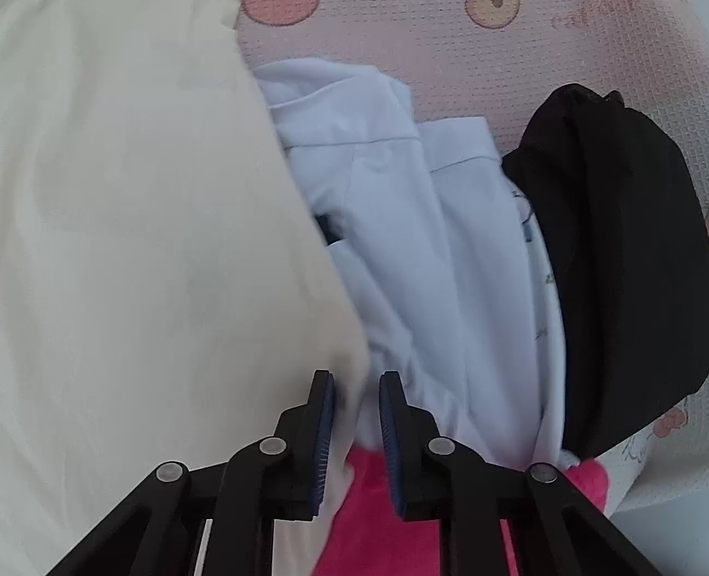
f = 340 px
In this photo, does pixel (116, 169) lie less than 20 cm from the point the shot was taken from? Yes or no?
yes
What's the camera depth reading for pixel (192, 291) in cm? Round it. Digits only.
12
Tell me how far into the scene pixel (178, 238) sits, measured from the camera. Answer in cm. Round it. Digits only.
12
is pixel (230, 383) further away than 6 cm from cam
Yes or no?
yes
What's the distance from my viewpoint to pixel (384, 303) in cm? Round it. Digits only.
13
